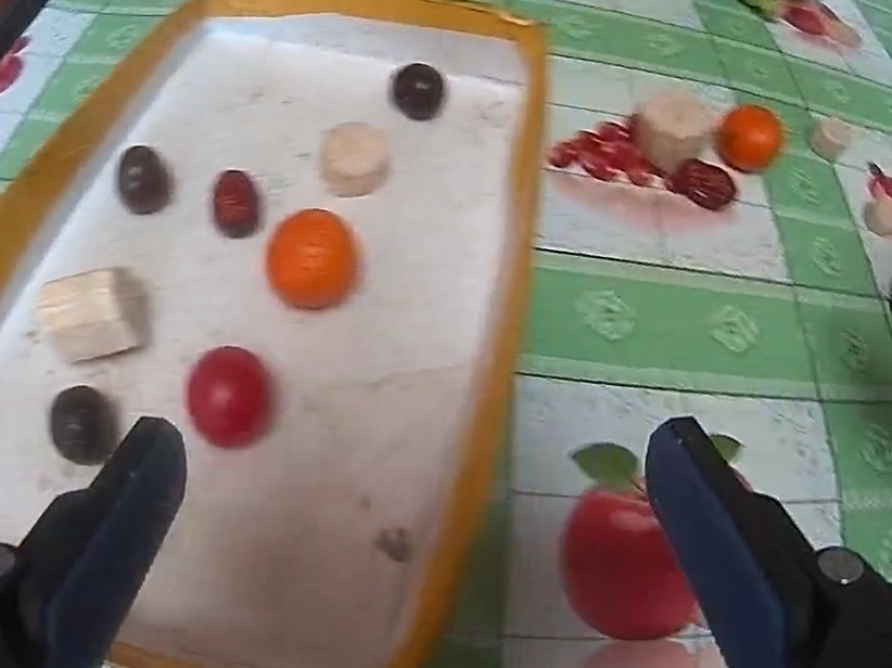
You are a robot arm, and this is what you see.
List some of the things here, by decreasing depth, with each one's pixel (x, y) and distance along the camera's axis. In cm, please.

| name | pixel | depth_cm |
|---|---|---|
| red round fruit | [710, 187] | 30.5 |
| orange fruit | [750, 137] | 30.0 |
| wooden block | [673, 129] | 29.2 |
| beige cylindrical piece | [354, 157] | 27.7 |
| orange fruit | [313, 259] | 22.9 |
| wooden block | [91, 316] | 20.6 |
| red round fruit | [229, 400] | 19.7 |
| red round fruit | [621, 574] | 19.3 |

